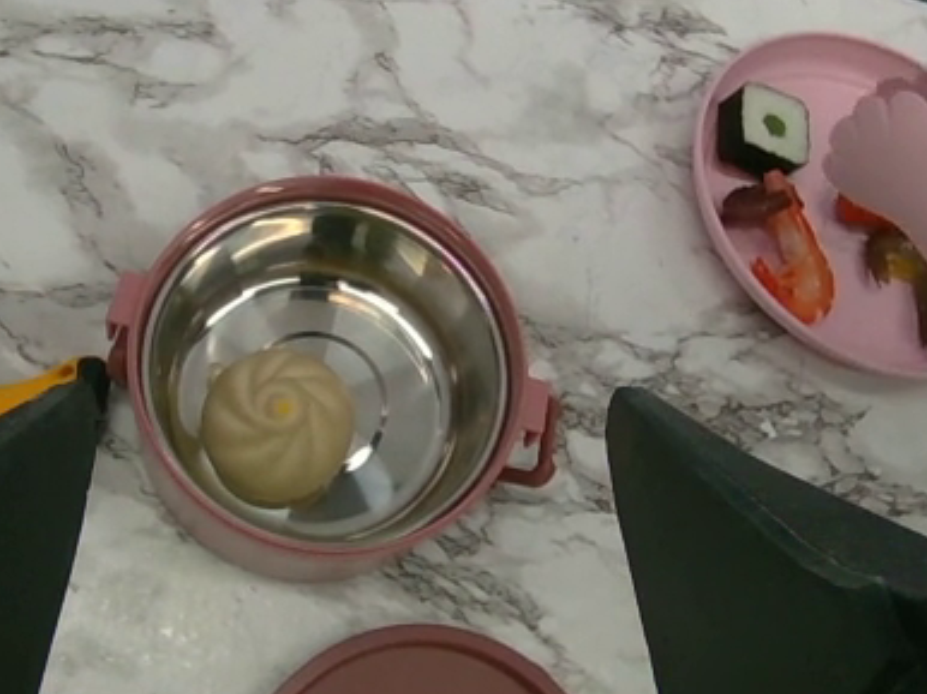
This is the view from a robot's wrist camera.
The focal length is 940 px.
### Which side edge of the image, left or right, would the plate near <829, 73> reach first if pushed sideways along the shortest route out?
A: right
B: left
A: right

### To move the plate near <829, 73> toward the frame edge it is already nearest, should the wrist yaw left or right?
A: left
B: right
A: left

